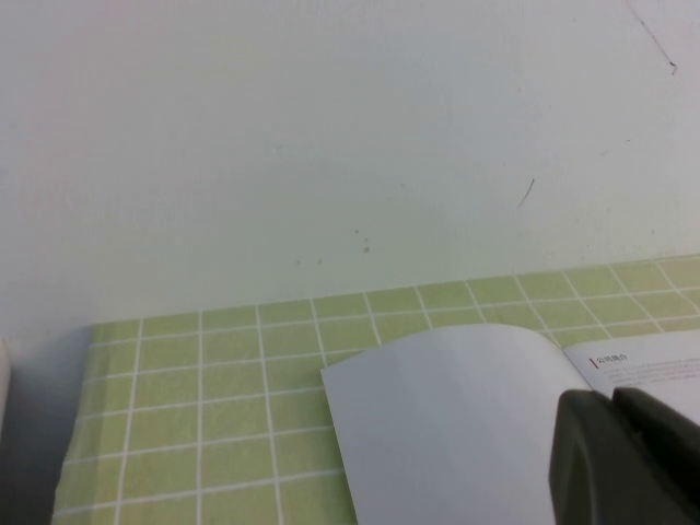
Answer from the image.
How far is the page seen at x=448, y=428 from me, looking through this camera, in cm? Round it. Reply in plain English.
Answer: The distance between the lens and the page seen at x=448, y=428 is 49 centimeters.
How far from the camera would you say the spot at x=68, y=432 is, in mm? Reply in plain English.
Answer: In camera coordinates, the spot at x=68, y=432 has a depth of 668 millimeters.
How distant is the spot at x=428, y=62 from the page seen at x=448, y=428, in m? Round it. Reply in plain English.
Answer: The distance from the page seen at x=448, y=428 to the spot at x=428, y=62 is 0.28 meters.
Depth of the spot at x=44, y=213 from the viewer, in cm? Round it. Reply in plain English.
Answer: Measured from the camera, the spot at x=44, y=213 is 53 centimeters away.
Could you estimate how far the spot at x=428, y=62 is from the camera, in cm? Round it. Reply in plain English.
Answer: The distance from the camera to the spot at x=428, y=62 is 53 centimeters.
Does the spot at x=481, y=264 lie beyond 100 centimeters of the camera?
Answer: no
